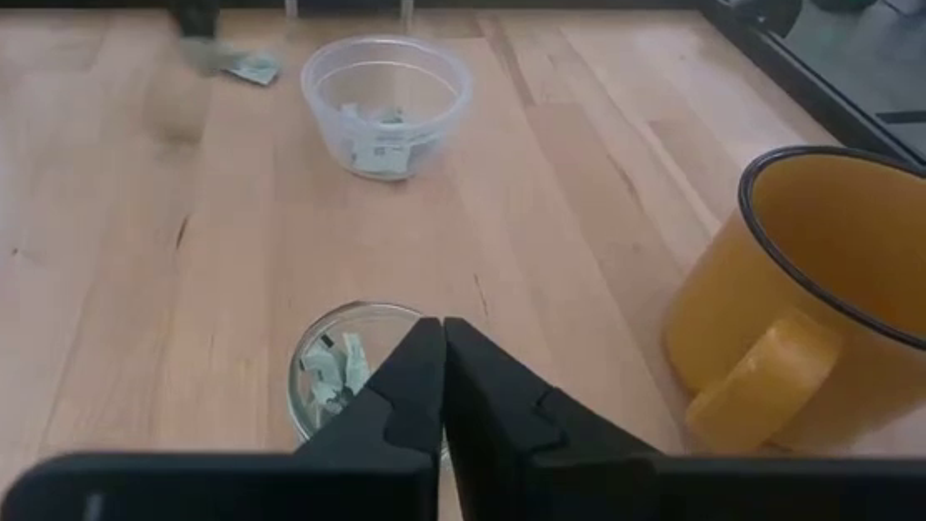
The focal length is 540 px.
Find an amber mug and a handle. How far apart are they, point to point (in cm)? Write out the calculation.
Amber mug: pixel (795, 337), depth ≈ 18.5 cm
Handle: pixel (746, 405), depth ≈ 19.0 cm
Offset across the image ≈ 2.8 cm
Depth offset = 19.0 − 18.5 = 0.5 cm
Distance = √(offset across the image² + depth offset²) = √(2.8² + 0.5²) = 2.8 cm
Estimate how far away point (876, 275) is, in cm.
24.8
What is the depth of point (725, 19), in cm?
51.2
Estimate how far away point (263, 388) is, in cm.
24.4
